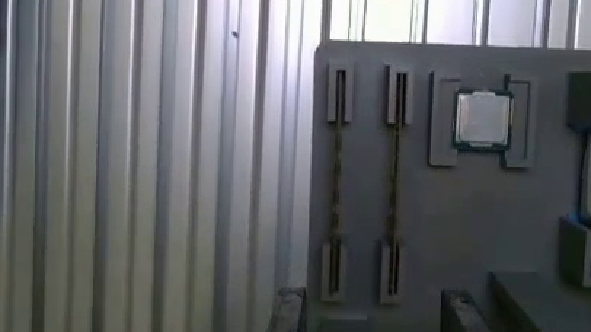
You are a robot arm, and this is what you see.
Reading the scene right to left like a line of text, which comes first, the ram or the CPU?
the CPU
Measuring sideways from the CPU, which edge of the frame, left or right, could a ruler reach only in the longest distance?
left
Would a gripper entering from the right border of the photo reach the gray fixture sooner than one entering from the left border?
yes
